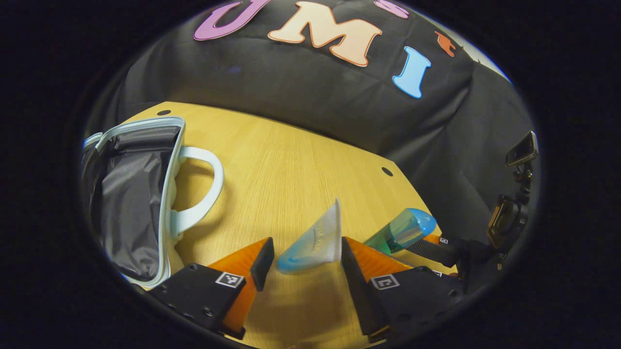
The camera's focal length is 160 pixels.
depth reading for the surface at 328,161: 42.9 centimetres
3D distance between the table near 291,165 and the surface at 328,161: 12.5 centimetres
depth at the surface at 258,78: 38.6 centimetres
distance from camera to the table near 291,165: 34.7 centimetres
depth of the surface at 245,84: 39.6 centimetres
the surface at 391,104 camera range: 48.3 centimetres
